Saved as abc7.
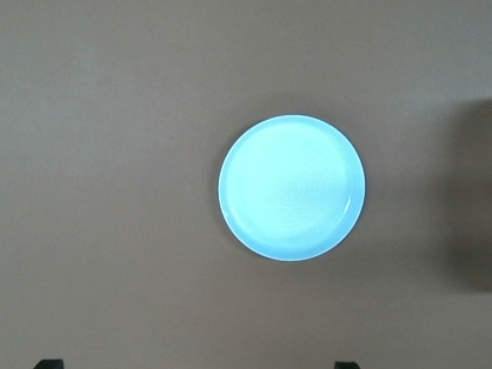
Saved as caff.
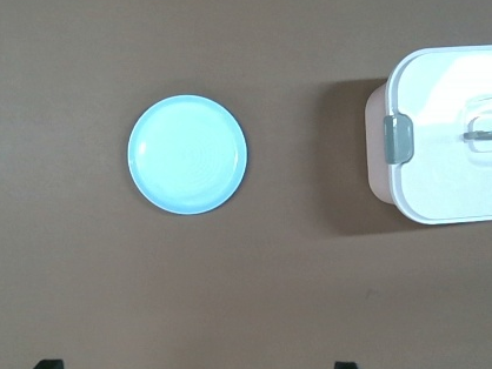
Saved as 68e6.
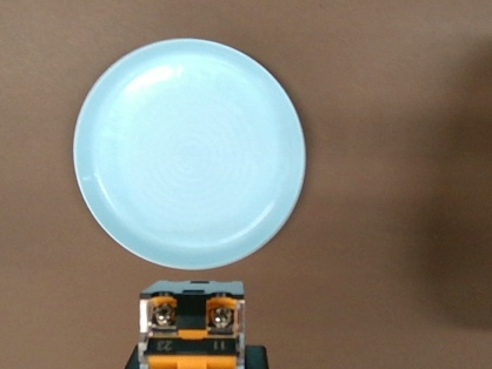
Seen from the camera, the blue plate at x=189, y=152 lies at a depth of 15 inches.
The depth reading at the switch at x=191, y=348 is 5 inches.
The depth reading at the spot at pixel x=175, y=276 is 16 inches.
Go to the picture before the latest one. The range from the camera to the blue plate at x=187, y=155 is 29 inches.
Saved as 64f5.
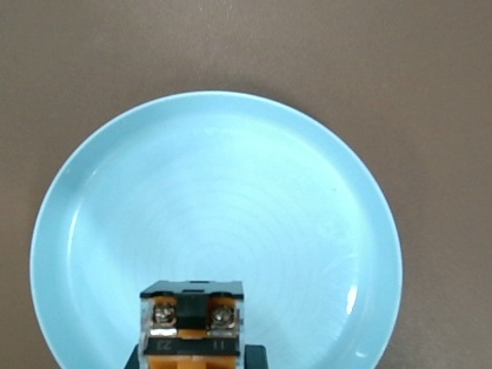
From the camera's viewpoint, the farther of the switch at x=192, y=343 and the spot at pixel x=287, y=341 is the spot at pixel x=287, y=341.
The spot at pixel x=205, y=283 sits 6 inches from the camera.
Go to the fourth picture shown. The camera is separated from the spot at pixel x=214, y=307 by 6 inches.
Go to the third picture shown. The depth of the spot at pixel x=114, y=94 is 14 inches.
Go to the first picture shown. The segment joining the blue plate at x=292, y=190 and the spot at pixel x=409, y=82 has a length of 8 inches.
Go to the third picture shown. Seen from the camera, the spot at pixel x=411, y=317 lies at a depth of 17 inches.
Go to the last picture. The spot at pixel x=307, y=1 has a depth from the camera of 9 inches.
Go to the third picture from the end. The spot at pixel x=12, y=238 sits 27 inches from the camera.
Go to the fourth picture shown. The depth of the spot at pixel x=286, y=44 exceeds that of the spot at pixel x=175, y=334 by 4 inches.
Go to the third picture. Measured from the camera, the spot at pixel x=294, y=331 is 17 inches away.
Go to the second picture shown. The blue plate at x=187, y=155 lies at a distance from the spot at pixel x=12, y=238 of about 12 inches.
